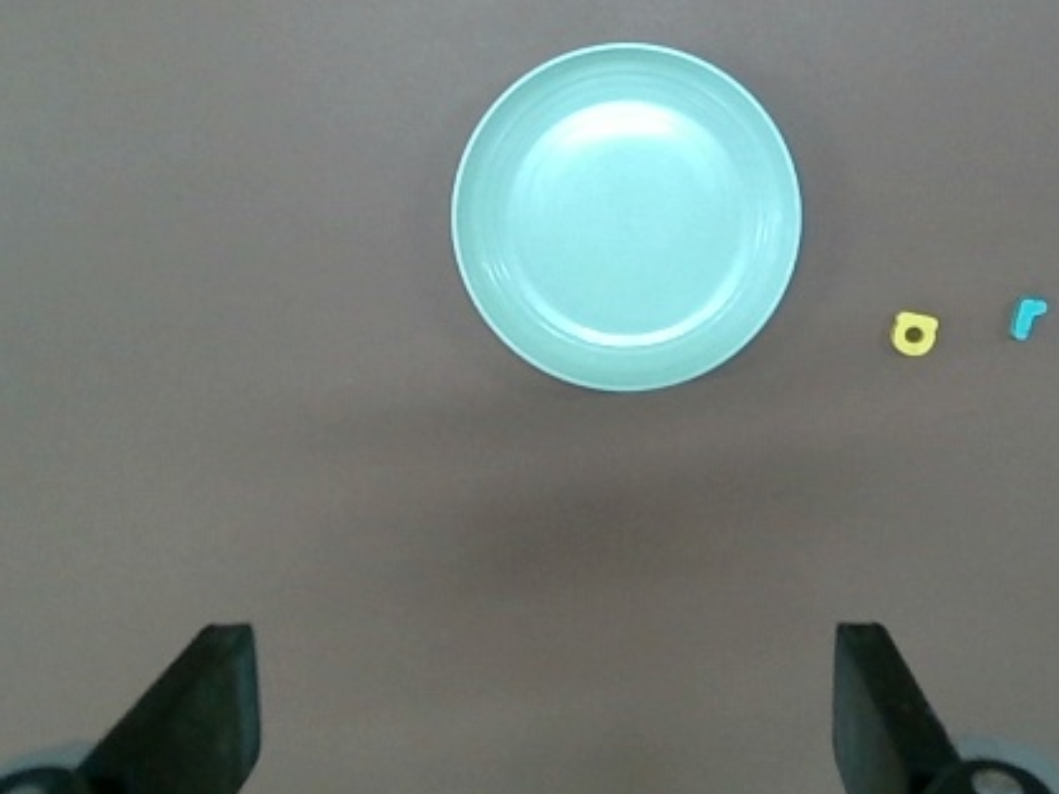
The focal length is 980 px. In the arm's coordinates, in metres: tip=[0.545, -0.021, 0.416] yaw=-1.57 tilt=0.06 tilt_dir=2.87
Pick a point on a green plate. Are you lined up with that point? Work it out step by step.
Green plate: pixel (629, 218)
Where the gripper would land: (604, 279)
Gap right in the image: about 0.015 m
Gap up in the image: about 0.035 m
Image right, in the arm's axes = (cos(yaw), sin(yaw)) = (cos(-1.57), sin(-1.57)) = (0.001, -1.000)
Image up, in the arm's axes = (-sin(yaw), cos(yaw)) = (1.000, 0.001)
Move = gap right * image right + gap up * image up = 0.015 * (0.001, -1.000) + 0.035 * (1.000, 0.001) = (0.035, -0.015) m
New position = tip + move = (0.545, -0.021) + (0.035, -0.015) = (0.580, -0.036) m
Length of the move = sqrt(0.035^2 + (-0.015)^2) = 0.038 m
Lined up (within 0.02 m)? 0.038 >= 0.02, so no
